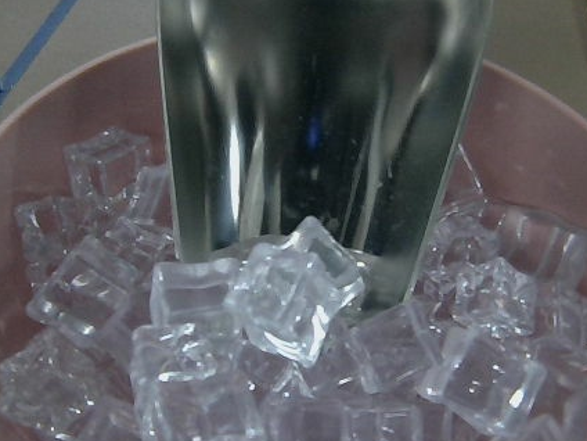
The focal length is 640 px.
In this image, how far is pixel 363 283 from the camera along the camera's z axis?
202mm

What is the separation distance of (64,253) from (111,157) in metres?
0.037

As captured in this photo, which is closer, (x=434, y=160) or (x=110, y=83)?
(x=434, y=160)

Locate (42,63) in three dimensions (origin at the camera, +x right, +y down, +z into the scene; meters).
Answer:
(-0.145, -0.091, 0.371)

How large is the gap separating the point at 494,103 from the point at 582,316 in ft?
0.263

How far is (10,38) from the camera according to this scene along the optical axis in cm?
38.5

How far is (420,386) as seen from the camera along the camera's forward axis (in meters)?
0.189

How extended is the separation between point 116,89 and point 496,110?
13.5 centimetres

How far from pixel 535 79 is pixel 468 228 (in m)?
0.198

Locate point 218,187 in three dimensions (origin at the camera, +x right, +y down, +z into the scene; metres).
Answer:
(-0.023, -0.010, 0.198)

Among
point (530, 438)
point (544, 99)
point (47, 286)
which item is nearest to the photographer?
point (530, 438)

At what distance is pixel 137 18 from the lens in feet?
1.332

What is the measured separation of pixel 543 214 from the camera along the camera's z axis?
22.6 centimetres

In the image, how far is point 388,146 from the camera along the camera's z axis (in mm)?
193

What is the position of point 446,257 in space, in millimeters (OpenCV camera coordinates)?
(53, 13, 224)

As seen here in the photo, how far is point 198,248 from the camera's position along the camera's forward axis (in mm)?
204

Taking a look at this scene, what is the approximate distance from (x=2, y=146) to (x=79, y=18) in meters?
0.235

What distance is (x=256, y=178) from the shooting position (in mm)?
196

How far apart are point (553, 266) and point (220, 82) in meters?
0.128

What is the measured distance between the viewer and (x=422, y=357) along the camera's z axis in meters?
0.194

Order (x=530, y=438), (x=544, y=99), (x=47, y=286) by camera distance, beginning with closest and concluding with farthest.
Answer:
(x=530, y=438) → (x=47, y=286) → (x=544, y=99)

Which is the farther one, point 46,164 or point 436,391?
point 46,164
